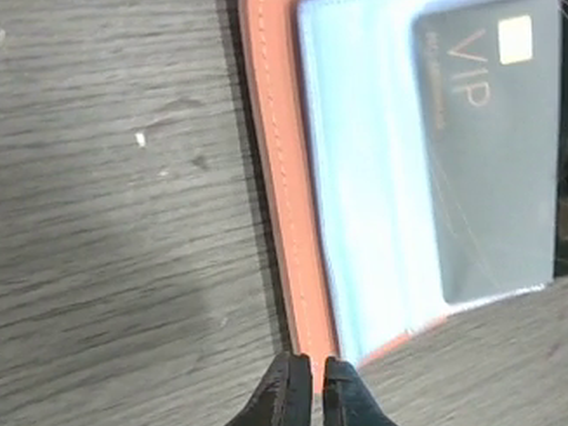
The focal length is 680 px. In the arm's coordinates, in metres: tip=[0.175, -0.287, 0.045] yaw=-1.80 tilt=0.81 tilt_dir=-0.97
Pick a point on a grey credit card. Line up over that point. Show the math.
Grey credit card: pixel (488, 58)
Spot straight below the gripper: (240, 331)
Gap right in the image ~ 0.068 m
Gap up in the image ~ 0.067 m
Image right, in the arm's axes = (cos(yaw), sin(yaw)) = (cos(-1.80), sin(-1.80)) = (-0.227, -0.974)
Image up, in the arm's axes = (-sin(yaw), cos(yaw)) = (0.974, -0.227)
Move = gap right * image right + gap up * image up = 0.068 * (-0.227, -0.974) + 0.067 * (0.974, -0.227) = (0.050, -0.081) m
New position = tip + move = (0.175, -0.287) + (0.050, -0.081) = (0.225, -0.368) m
Distance to move = sqrt(0.050**2 + (-0.081)**2) = 0.095 m
Lined up before the move (within 0.02 m)? 0.095 >= 0.02, so no
